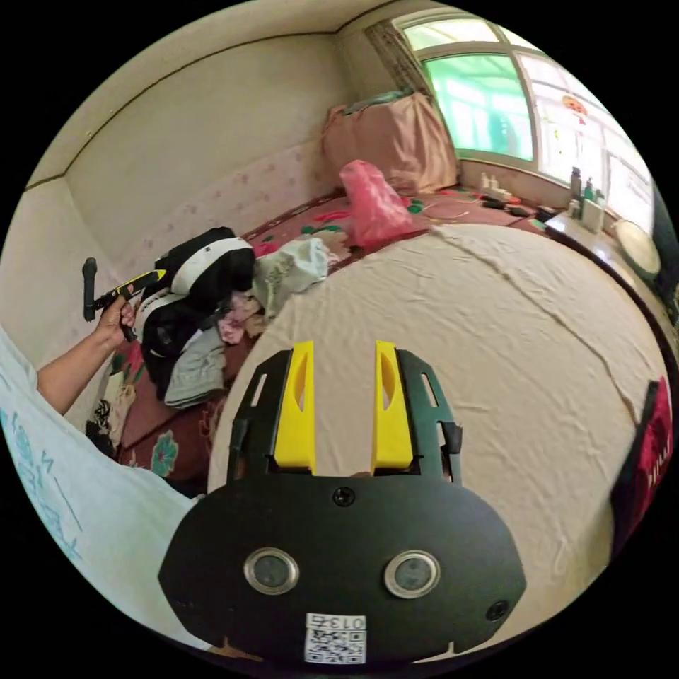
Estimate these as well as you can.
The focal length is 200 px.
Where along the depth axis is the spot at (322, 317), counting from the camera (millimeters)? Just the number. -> 406
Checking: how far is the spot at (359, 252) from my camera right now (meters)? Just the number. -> 0.530
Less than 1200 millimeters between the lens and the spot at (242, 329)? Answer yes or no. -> yes
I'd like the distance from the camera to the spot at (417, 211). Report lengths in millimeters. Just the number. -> 858
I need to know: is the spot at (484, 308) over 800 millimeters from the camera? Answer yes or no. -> no
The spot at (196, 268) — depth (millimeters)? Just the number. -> 449
